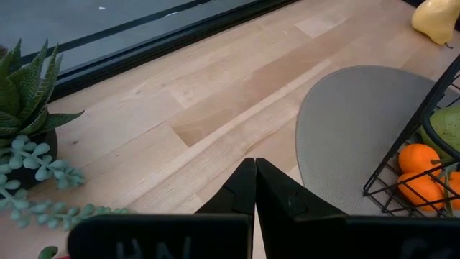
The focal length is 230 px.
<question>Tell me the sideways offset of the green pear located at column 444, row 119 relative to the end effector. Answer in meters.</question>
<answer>right by 0.246</answer>
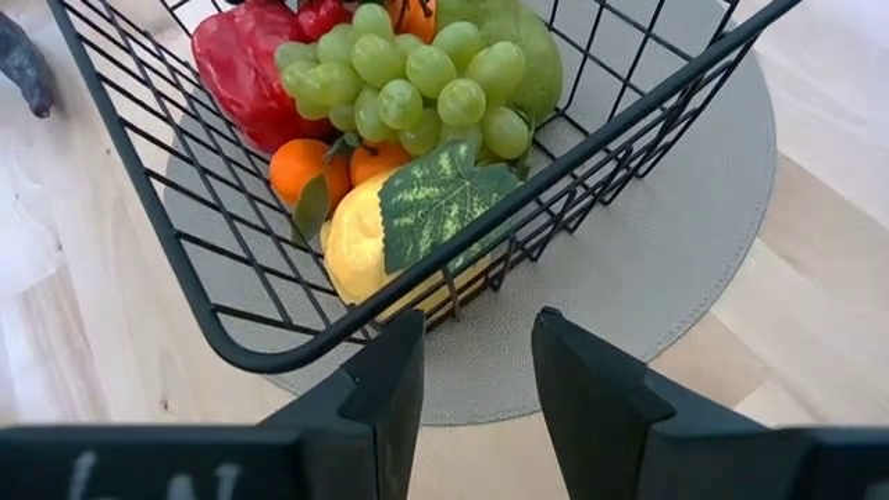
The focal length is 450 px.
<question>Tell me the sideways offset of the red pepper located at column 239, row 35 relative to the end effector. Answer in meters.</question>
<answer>left by 0.120</answer>
